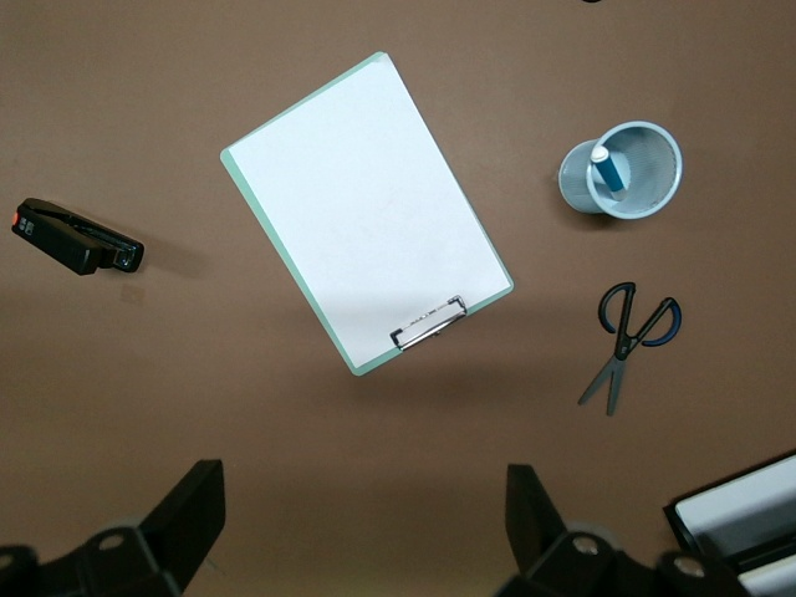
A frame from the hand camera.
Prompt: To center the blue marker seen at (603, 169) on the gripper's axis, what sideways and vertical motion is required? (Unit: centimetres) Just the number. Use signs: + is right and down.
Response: [20.9, -15.0]

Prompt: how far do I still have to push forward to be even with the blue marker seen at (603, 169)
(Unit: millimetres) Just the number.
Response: 314

